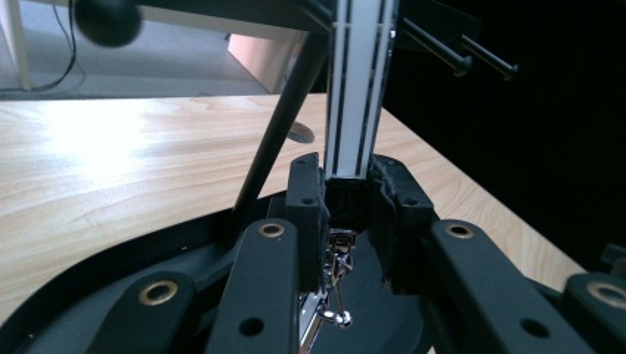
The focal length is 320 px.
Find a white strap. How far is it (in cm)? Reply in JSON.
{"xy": [359, 89], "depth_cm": 9.0}
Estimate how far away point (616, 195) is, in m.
0.91
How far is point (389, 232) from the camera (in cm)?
8.4
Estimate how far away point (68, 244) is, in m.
0.20
